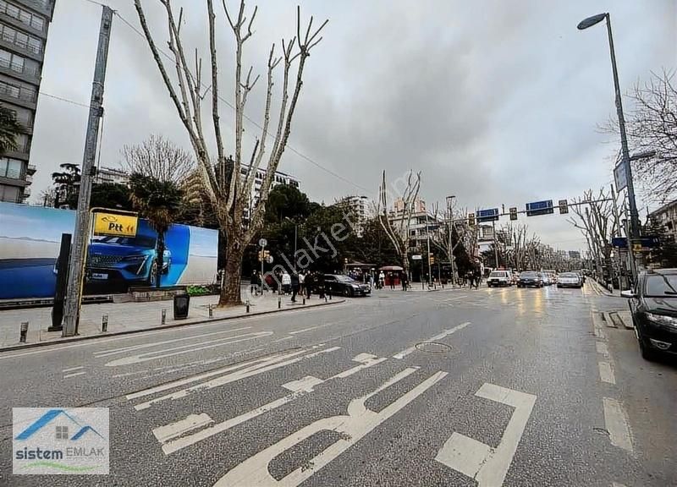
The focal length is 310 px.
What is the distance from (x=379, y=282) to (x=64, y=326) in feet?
98.6

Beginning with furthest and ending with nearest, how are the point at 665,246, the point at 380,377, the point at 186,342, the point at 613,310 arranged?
1. the point at 665,246
2. the point at 613,310
3. the point at 186,342
4. the point at 380,377

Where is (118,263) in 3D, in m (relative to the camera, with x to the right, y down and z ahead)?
(-12.55, 1.13, 17.67)

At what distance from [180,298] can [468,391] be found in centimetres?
1014

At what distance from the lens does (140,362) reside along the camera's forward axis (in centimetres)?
573

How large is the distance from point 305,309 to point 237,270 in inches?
150

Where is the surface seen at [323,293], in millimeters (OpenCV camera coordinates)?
(-1024, 3481, 21453)

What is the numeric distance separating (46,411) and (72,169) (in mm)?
48243

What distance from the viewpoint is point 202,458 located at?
106 inches

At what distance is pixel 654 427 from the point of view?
3275 millimetres

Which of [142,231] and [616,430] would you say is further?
[142,231]

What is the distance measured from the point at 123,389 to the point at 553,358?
7.18m

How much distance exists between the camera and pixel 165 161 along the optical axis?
25328mm

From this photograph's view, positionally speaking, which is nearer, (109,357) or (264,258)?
(109,357)

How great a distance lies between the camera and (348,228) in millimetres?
39500

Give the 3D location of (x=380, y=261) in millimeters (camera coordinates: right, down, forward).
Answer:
(6331, 2750, 46906)

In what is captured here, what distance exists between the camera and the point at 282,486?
2.33m

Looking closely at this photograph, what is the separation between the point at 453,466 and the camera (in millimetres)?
2613

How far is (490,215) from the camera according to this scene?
29.0m

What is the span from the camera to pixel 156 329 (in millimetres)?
9547

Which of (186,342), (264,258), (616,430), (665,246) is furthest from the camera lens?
(665,246)

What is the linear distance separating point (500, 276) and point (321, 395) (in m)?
36.7

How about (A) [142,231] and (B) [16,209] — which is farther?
(A) [142,231]
